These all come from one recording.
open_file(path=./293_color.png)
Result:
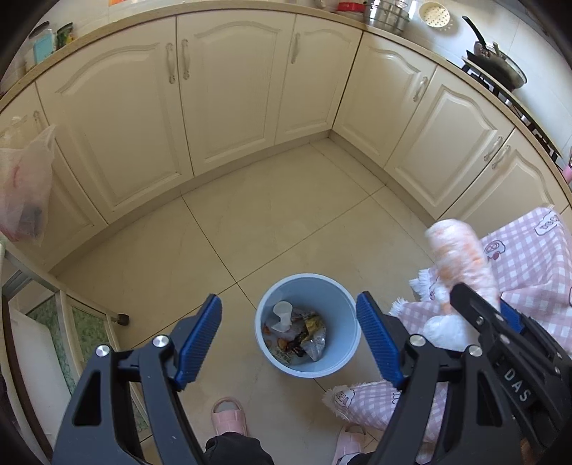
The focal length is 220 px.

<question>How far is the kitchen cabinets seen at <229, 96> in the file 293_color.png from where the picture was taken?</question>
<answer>about 0.666 meters</answer>
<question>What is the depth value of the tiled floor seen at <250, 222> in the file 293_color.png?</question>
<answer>about 0.901 meters</answer>
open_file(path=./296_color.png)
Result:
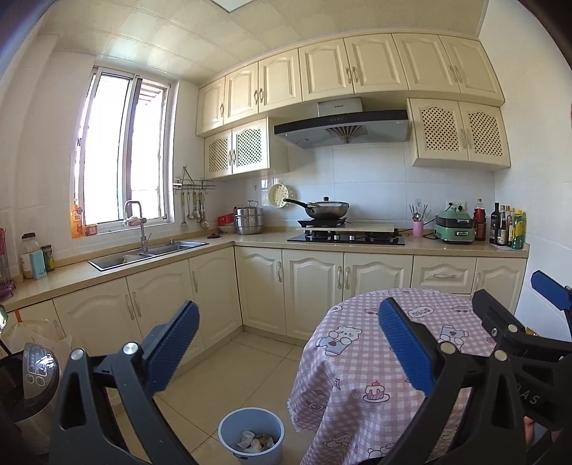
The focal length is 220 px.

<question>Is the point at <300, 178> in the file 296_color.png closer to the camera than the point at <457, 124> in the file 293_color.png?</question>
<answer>no</answer>
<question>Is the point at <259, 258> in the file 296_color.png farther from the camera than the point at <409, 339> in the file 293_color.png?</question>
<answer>yes</answer>
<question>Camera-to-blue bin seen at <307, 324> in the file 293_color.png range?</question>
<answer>about 0.628 meters</answer>
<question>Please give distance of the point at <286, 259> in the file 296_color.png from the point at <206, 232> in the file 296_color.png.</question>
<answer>about 1.024 meters</answer>
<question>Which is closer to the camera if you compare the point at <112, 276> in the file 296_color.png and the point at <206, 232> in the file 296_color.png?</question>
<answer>the point at <112, 276> in the file 296_color.png</answer>
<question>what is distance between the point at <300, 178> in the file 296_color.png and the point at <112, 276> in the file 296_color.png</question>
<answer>about 1.648 meters</answer>
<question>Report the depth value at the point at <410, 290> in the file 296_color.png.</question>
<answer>about 0.736 meters</answer>
